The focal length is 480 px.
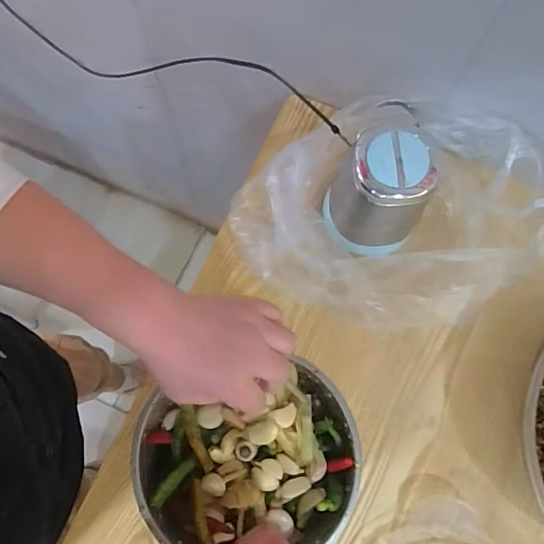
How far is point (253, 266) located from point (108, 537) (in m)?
0.33

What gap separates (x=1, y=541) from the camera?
25.4cm

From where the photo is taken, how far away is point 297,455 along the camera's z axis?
16.58 inches

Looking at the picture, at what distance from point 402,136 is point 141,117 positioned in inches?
24.70

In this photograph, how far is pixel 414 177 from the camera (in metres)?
0.46

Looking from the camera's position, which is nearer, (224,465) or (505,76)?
(224,465)

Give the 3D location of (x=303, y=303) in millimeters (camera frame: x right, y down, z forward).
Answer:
(35, 36, 558)

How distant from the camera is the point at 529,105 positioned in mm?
533

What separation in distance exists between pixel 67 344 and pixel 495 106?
0.81 meters

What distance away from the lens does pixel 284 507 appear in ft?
1.41

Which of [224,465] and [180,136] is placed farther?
[180,136]

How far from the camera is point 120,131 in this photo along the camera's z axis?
1036 mm

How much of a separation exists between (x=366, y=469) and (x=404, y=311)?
177mm

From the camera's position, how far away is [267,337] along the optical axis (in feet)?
1.20

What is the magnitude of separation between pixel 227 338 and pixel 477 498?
0.36m

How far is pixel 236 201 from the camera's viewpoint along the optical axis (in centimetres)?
56.6

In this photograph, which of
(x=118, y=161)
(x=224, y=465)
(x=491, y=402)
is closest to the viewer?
(x=224, y=465)

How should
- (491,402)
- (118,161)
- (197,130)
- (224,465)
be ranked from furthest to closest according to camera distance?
(118,161) > (197,130) > (491,402) > (224,465)

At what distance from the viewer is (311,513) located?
0.44 m

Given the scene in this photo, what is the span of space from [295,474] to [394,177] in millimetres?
283

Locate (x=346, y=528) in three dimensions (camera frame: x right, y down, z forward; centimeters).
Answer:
(7.7, 27.0, 51.2)

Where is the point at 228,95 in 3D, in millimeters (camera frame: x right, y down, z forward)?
(-65, -262, 720)

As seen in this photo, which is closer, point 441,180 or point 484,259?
point 484,259
